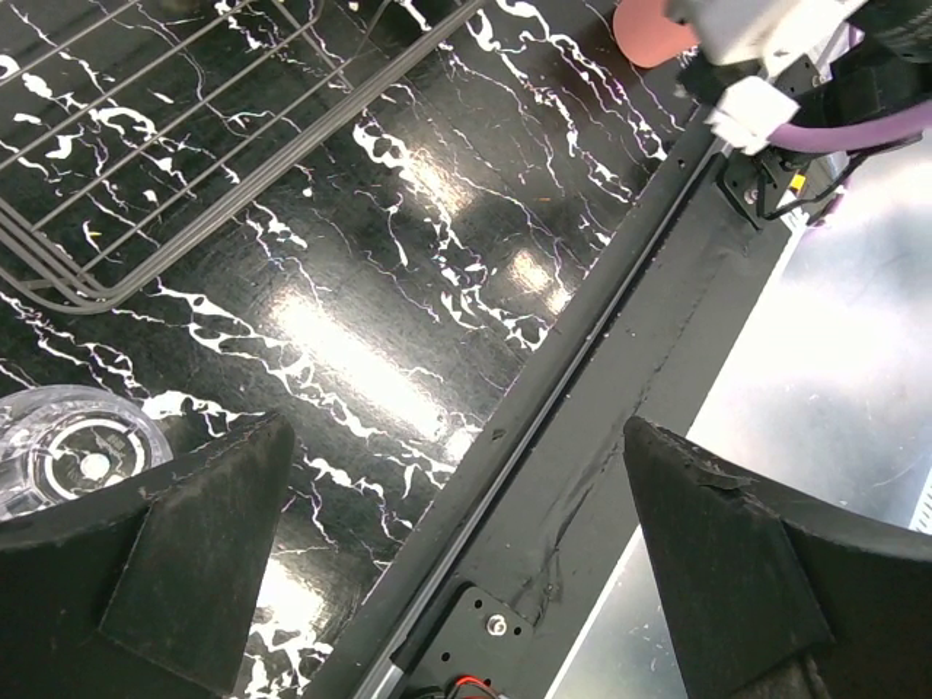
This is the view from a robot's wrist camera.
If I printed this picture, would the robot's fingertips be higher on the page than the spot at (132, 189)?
no

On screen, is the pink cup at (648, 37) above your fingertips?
yes

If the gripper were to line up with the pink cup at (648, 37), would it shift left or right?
right

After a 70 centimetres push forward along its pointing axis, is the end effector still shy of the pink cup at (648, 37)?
no

